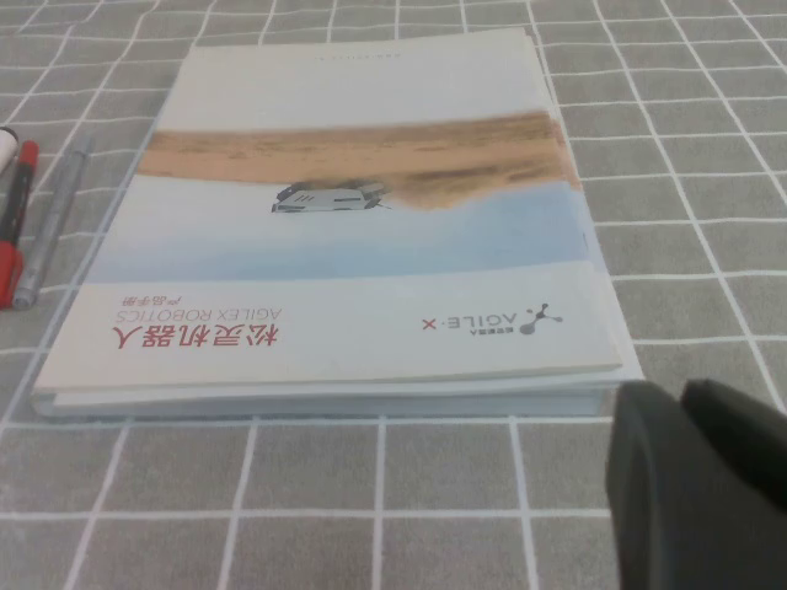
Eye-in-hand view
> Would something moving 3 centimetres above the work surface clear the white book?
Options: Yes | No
Yes
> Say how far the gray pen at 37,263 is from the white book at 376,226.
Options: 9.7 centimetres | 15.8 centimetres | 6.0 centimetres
15.8 centimetres
